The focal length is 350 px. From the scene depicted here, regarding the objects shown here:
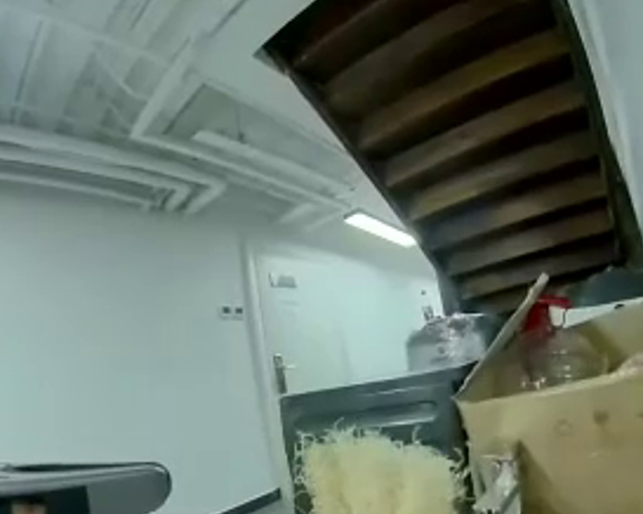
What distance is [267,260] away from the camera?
3.062 m

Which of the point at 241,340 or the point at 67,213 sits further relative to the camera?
the point at 241,340

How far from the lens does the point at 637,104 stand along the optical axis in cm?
113.6

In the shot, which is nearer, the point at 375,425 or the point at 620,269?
the point at 375,425

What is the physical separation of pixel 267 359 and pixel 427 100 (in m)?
2.048

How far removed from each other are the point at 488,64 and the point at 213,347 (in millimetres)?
2323

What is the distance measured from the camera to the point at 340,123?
6.447 ft

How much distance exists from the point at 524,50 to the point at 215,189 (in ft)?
6.408

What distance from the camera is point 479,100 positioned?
166.8 cm

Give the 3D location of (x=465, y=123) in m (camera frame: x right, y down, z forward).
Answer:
(0.732, -0.739, 1.828)

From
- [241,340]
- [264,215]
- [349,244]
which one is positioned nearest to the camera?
[241,340]

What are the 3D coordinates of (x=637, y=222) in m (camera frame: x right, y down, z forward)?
(1.868, -0.325, 1.702)

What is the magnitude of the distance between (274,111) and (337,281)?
1.924 meters

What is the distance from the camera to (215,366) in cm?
236.3

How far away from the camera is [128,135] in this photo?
211.7cm

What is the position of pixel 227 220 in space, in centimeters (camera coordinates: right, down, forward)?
(-74.4, -29.9, 291.7)

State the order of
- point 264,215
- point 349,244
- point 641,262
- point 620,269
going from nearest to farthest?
point 620,269
point 641,262
point 264,215
point 349,244

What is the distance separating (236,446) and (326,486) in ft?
8.163

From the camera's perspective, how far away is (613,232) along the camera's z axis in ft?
5.798

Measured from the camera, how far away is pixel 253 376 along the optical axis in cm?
253.8

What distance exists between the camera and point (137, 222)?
239.9 cm

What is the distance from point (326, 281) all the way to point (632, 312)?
2837 mm

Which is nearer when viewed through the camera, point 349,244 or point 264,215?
point 264,215
